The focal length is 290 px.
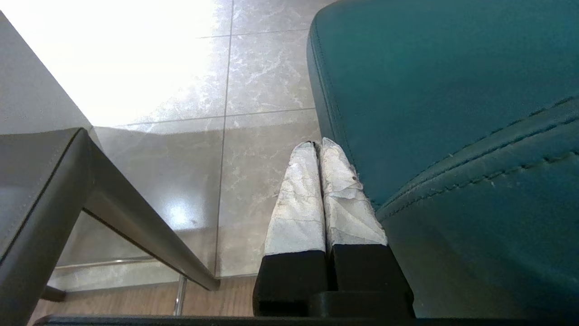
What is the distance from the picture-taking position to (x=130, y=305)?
699 millimetres

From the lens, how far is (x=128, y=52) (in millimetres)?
1284

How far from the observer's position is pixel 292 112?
41.76 inches

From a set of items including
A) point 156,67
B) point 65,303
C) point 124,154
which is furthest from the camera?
point 156,67

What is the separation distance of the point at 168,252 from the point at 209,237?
36.6 cm

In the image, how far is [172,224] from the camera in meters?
0.819

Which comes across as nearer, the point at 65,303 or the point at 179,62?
the point at 65,303

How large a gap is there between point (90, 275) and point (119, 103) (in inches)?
25.20

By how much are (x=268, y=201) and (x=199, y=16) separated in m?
1.105

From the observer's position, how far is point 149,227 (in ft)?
1.232

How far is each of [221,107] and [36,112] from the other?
0.528m

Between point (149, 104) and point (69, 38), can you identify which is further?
point (69, 38)

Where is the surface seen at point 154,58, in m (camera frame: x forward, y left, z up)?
(1.256, 0.577, 0.467)

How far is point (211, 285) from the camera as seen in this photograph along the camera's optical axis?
669 millimetres

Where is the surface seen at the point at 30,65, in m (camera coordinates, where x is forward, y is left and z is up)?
(0.784, 0.695, 0.273)

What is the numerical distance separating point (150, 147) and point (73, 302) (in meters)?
0.479

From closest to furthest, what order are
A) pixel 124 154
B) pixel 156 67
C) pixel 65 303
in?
pixel 65 303 < pixel 124 154 < pixel 156 67

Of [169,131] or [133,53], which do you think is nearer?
[169,131]

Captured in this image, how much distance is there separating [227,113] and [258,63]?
30.5cm

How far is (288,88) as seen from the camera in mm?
1134

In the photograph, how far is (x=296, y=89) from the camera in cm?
113.4

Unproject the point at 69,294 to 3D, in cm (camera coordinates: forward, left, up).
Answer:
(71.3, 53.7, -31.3)

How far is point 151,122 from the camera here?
40.91 inches
